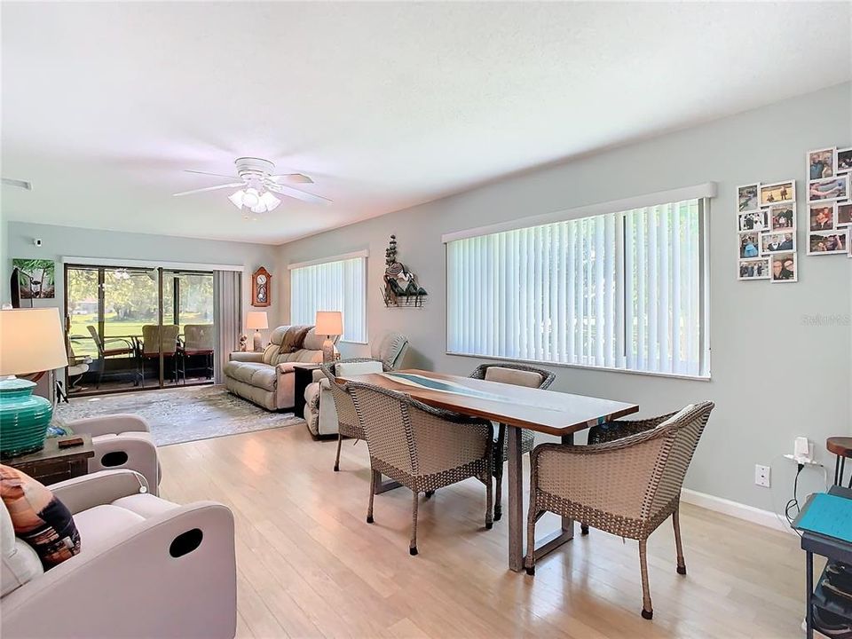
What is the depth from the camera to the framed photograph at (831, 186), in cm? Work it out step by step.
Opposite edges: (807, 190), (848, 186)
Real size across the view ≈ 21.7 cm
Size in pixels = √((848 - 807)² + (190 - 186)²) = 41 px
Focal length ≈ 460 px
Depth = focal length × real size / size in pixels = 460 × 21.7 / 41 = 243.5 cm
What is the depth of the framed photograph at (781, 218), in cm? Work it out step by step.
Opposite edges: (769, 217), (796, 217)
Real size across the view ≈ 14.6 cm
Size in pixels = 796 - 769 = 27 px
Depth = focal length × real size / size in pixels = 460 × 14.6 / 27 = 248.7 cm
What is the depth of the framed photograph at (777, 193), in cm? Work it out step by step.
Opposite edges: (759, 196), (795, 191)
Real size across the view ≈ 20.7 cm
Size in pixels = √((795 - 759)² + (196 - 191)²) = 36 px
Depth = focal length × real size / size in pixels = 460 × 20.7 / 36 = 264.5 cm
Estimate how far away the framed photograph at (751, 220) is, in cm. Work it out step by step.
Opposite edges: (737, 220), (768, 220)
Real size across the view ≈ 18.1 cm
Size in pixels = 768 - 737 = 31 px
Depth = focal length × real size / size in pixels = 460 × 18.1 / 31 = 268.6 cm
